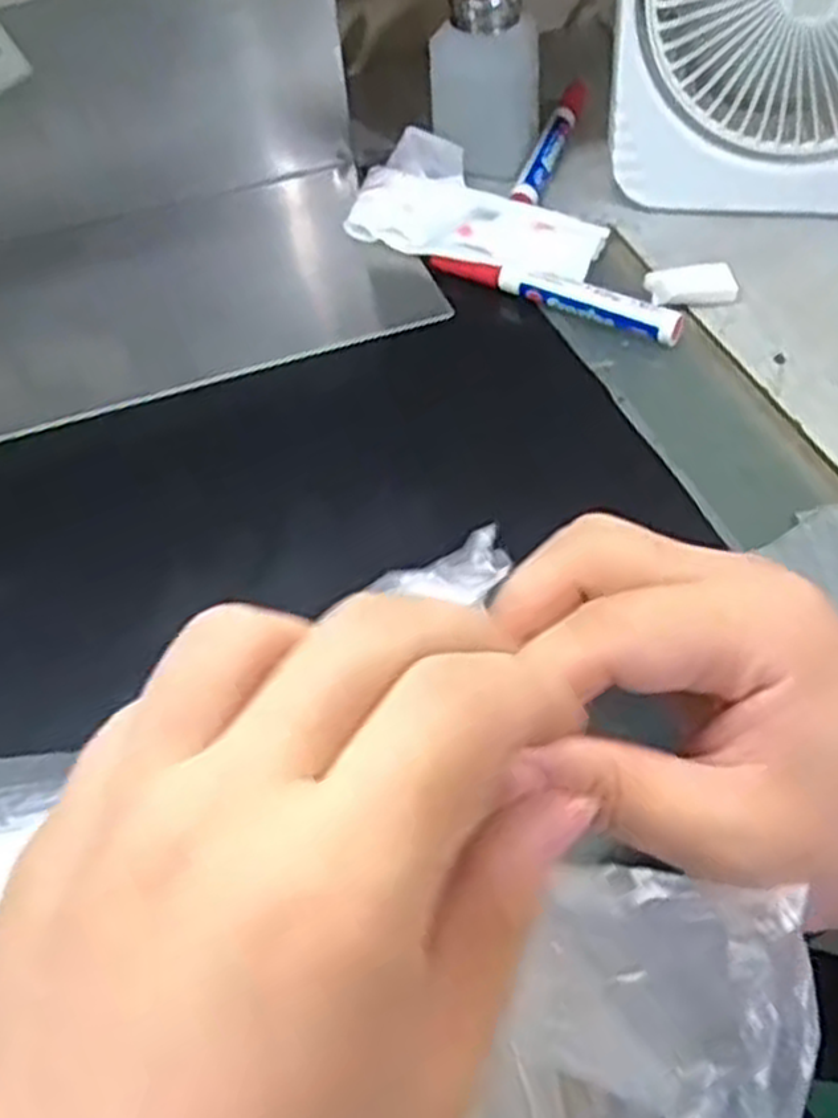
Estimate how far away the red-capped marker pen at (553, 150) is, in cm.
63.3
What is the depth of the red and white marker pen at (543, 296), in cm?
53.0
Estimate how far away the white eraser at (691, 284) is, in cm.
53.7
